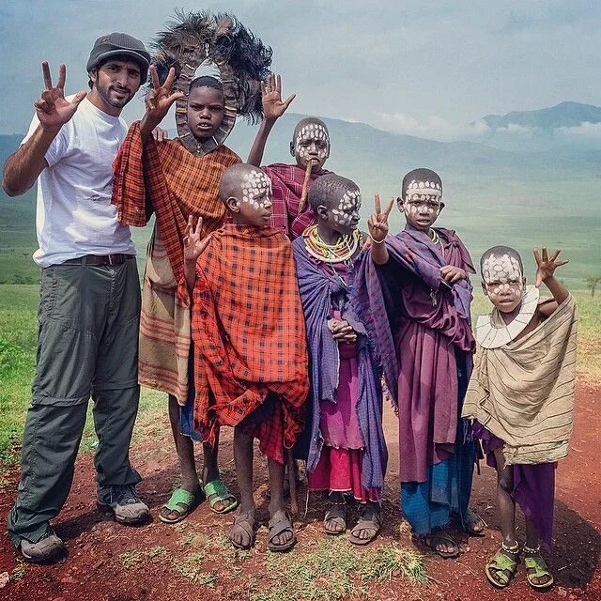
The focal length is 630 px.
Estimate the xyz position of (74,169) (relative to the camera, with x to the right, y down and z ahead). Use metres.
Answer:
(-1.24, -0.72, 3.47)

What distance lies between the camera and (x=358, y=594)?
316 cm

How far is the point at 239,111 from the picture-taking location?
3.97 metres

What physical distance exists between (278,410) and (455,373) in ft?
3.25

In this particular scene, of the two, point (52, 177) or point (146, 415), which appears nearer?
point (52, 177)

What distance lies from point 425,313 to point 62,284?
199cm

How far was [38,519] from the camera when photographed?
138 inches

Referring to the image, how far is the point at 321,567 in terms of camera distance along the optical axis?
3.31 meters

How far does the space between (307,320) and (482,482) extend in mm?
2085

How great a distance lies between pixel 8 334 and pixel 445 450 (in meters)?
6.96

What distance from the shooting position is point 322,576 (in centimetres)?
327

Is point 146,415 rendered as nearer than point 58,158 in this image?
No

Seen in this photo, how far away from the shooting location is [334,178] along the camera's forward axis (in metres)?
3.44

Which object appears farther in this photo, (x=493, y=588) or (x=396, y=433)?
(x=396, y=433)

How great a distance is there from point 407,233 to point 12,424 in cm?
436

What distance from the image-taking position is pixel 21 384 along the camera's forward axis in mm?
7348

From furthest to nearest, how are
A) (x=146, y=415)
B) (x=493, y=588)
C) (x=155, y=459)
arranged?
(x=146, y=415)
(x=155, y=459)
(x=493, y=588)

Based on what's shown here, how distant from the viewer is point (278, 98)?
374 cm

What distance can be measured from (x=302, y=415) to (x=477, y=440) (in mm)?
1001

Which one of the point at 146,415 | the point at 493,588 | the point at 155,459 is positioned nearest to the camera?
the point at 493,588

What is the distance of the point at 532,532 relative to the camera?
3.30m

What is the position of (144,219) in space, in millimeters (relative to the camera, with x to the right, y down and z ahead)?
(-882, -458, 3574)

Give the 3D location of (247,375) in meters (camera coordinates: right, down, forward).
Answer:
(-0.28, 0.39, 3.30)
